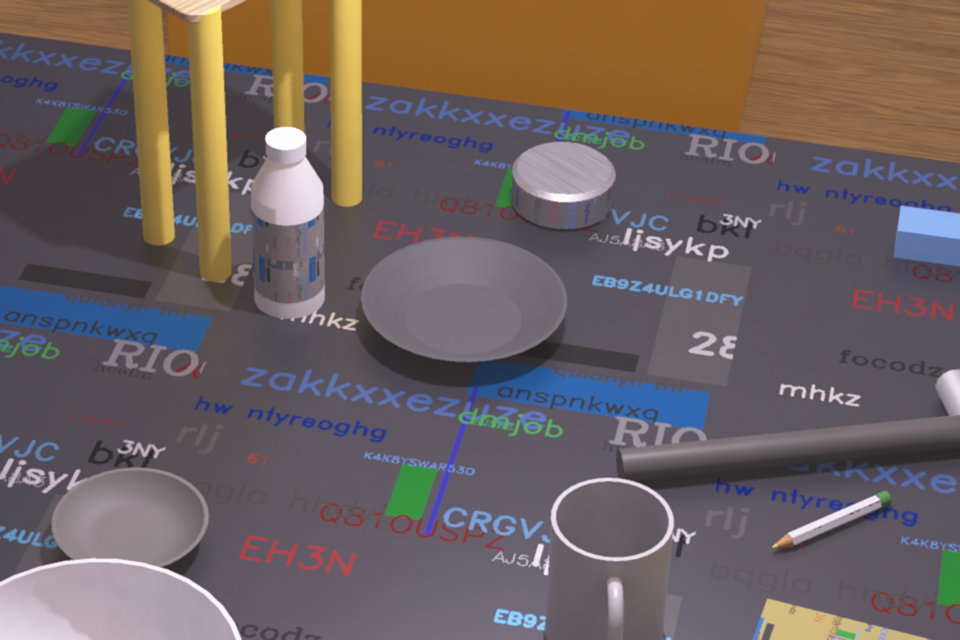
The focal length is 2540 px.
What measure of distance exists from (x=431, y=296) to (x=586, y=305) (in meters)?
0.122

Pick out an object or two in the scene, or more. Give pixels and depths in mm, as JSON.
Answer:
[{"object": "bowl", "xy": [131, 517], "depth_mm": 1789}, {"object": "pencil", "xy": [835, 520], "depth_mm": 1798}]

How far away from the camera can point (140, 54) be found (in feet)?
6.370

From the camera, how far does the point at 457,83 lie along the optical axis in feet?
11.536

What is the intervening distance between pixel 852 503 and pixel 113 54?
2.734 ft

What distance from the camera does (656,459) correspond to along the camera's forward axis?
1.824 meters

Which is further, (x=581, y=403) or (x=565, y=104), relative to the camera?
(x=565, y=104)

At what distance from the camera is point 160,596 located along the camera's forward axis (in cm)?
165.1

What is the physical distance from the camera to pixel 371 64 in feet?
11.571

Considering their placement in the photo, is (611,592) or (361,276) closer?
(611,592)

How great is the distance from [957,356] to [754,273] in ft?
0.590

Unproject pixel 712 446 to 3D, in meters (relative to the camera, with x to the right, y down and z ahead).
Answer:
(0.168, 0.091, 1.833)

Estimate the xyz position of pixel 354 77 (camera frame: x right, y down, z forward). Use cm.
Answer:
(-10.0, -19.3, 202.6)

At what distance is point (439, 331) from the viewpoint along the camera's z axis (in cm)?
196.5

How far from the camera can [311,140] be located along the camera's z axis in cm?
217.6

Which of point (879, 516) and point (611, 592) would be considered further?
point (879, 516)

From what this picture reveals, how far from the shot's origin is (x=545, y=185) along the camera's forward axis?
2071 mm

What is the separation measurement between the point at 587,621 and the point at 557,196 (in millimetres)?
498
